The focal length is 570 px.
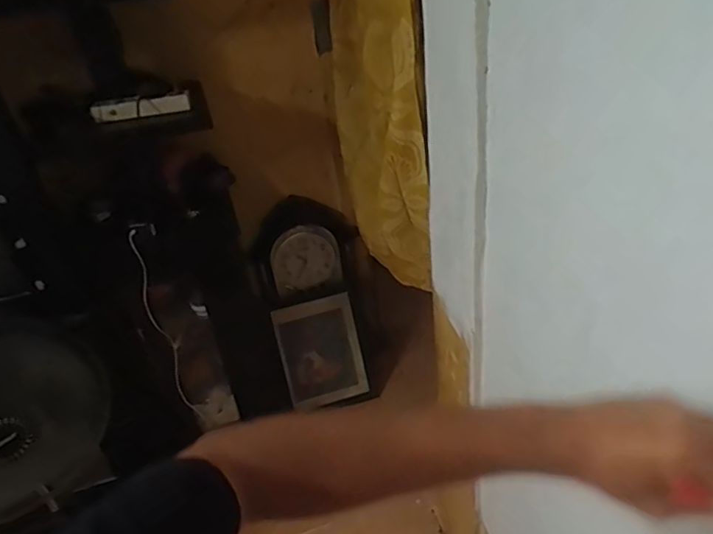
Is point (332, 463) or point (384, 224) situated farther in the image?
point (384, 224)

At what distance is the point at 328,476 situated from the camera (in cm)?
41.6

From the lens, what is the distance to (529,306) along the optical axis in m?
0.799

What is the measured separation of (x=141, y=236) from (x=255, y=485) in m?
1.193

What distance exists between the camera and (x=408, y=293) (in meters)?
2.178

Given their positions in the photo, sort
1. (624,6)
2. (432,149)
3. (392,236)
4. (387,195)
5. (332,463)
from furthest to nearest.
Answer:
1. (392,236)
2. (387,195)
3. (432,149)
4. (624,6)
5. (332,463)

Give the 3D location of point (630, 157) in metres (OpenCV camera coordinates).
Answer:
(0.287, -0.115, 0.591)

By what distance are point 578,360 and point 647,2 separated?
0.409 metres

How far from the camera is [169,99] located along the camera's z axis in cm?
137.6

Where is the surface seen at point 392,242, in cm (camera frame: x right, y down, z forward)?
(9.6, -6.5, 153.6)

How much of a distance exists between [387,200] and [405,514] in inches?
37.66

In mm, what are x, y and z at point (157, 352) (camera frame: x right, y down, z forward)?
(-573, 248, 1685)

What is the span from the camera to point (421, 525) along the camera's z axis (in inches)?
65.57

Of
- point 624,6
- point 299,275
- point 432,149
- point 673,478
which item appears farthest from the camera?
point 299,275

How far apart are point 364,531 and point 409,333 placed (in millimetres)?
794

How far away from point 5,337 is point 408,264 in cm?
92.0

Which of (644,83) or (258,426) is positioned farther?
(644,83)

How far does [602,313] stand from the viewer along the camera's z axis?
2.190 ft

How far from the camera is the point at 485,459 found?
1.306ft

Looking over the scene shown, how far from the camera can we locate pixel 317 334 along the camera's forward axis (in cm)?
208.3

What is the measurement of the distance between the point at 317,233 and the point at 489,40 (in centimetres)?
130.8

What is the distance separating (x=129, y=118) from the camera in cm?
137.0

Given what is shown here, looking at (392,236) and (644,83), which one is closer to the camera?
(644,83)
